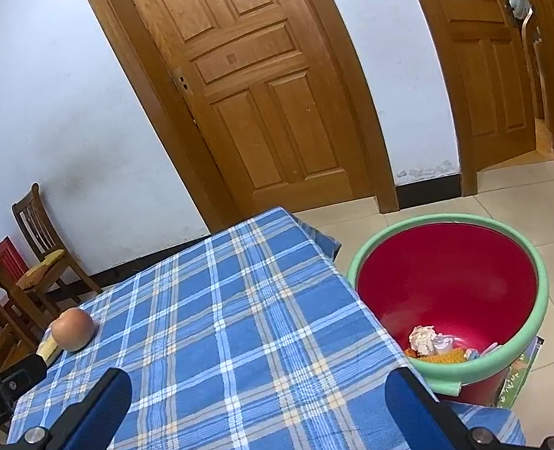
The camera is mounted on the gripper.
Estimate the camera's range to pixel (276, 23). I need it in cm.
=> 126.8 centimetres
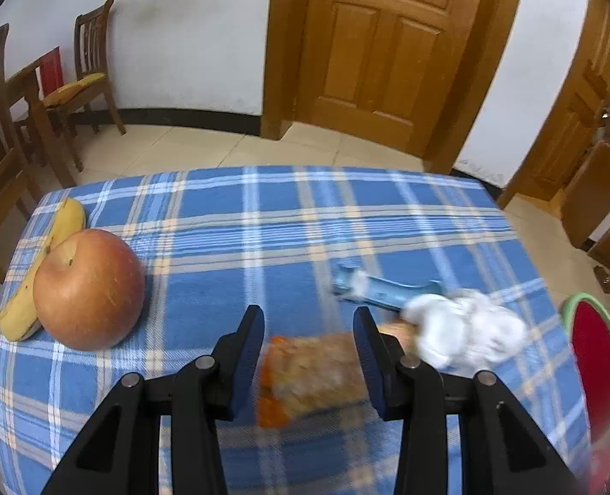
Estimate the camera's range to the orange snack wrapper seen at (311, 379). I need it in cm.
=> 12.0 centimetres
